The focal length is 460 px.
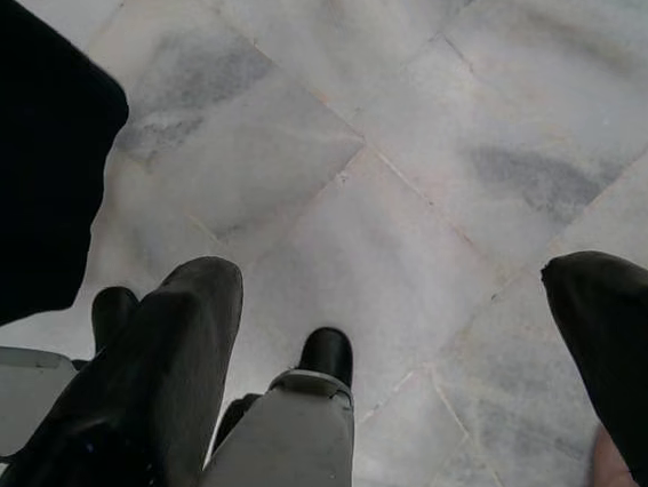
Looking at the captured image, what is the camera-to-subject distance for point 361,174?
24.97 inches

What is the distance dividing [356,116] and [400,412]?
40.9 cm

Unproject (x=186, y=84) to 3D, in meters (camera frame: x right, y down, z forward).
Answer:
(-0.196, -0.228, 0.650)

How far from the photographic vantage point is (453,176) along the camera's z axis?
626 mm

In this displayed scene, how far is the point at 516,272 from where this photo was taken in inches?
24.32

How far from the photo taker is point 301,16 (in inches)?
25.27

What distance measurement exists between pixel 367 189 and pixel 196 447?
1.882 ft

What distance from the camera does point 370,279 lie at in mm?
628

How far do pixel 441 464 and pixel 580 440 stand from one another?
0.19m

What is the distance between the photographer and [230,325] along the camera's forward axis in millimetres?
94

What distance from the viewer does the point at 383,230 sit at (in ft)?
2.06

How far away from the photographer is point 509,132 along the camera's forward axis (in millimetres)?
625

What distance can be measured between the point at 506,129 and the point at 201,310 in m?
0.64

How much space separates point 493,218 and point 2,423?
57.4 cm

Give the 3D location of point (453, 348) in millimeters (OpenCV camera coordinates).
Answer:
(172, 138, 614)

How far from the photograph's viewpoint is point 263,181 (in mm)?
643

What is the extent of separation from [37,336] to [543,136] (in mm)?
761

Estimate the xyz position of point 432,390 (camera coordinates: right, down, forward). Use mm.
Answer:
(143, 193, 612)
